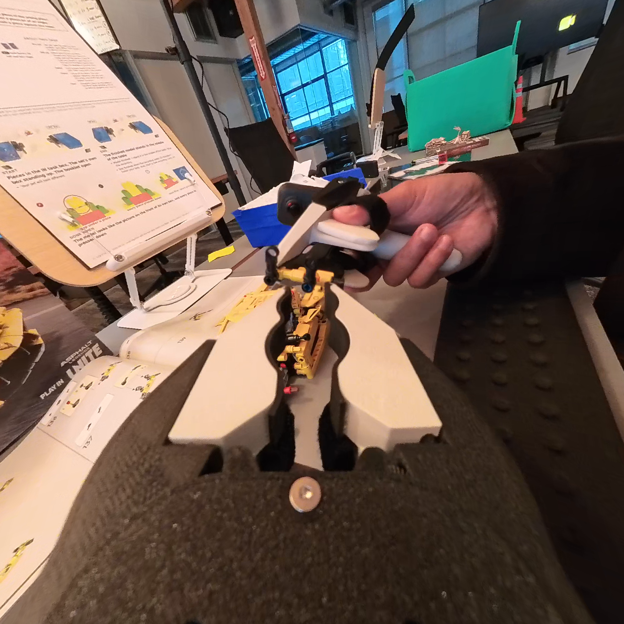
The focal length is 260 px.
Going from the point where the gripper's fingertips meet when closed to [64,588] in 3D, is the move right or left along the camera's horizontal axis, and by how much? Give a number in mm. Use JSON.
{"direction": "left", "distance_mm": 40}

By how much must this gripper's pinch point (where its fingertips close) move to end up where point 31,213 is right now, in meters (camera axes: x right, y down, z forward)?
(-0.378, -0.119, 0.199)

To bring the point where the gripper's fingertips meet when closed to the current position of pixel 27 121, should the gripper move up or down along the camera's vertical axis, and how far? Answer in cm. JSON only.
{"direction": "up", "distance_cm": 25.9}

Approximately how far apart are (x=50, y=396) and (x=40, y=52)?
539mm

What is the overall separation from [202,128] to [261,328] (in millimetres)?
5354

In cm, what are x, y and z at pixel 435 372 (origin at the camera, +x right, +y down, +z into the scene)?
(3.8, 1.9, 8.1)

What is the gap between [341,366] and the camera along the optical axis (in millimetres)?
83

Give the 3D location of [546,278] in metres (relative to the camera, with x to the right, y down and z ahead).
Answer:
(0.223, -0.032, 0.248)

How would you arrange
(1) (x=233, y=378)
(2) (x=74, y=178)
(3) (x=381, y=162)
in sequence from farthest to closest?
1. (3) (x=381, y=162)
2. (2) (x=74, y=178)
3. (1) (x=233, y=378)

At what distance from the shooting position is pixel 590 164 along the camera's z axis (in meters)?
0.21

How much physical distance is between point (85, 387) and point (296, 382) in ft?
0.89

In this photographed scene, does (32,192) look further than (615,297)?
Yes

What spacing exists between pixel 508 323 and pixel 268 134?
1713 millimetres

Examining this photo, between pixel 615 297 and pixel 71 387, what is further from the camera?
pixel 71 387

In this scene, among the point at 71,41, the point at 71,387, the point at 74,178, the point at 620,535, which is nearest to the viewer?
the point at 620,535

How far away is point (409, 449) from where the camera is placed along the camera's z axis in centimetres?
6.1

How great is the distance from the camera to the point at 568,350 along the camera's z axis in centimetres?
18.8

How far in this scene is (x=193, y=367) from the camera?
8.3cm

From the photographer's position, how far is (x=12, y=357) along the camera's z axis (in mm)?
328

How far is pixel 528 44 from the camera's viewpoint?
387.3cm

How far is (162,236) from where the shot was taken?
1.453 feet

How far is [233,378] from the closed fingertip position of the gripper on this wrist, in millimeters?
85

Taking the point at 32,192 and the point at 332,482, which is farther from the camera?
the point at 32,192

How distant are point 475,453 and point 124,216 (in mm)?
535

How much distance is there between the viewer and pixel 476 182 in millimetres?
218

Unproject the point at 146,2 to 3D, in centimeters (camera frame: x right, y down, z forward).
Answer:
(-215.9, -403.6, 341.3)

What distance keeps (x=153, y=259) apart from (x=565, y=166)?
2.76 m
